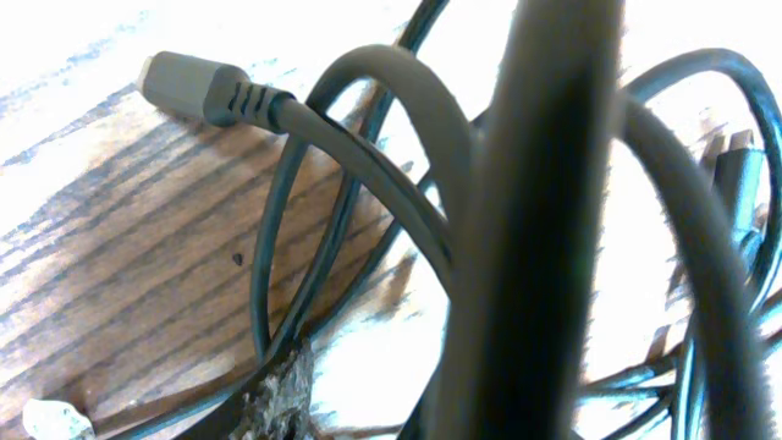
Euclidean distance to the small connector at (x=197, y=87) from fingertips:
3 in
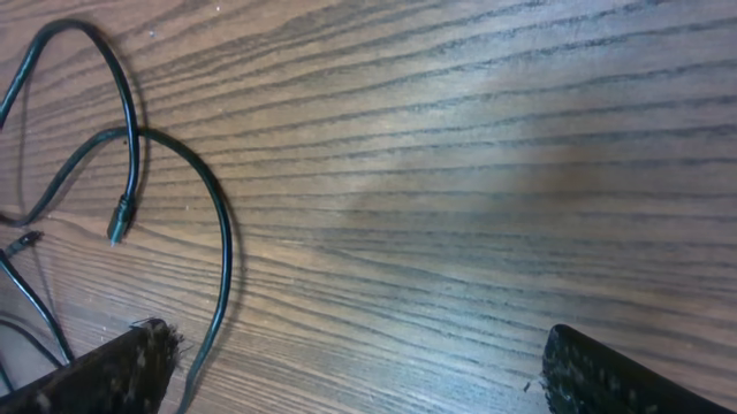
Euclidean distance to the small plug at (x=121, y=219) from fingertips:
8 in
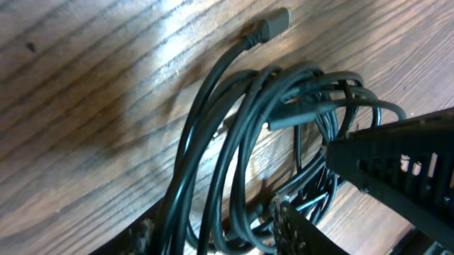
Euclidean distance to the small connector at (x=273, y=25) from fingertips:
4 in
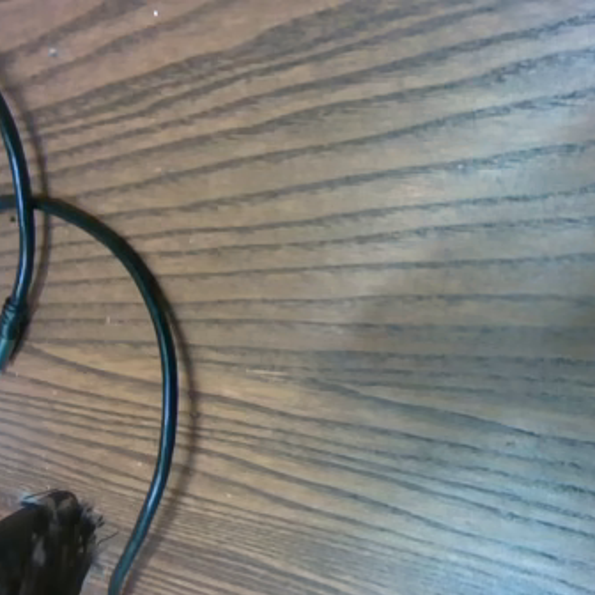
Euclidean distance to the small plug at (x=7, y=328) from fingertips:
8 in
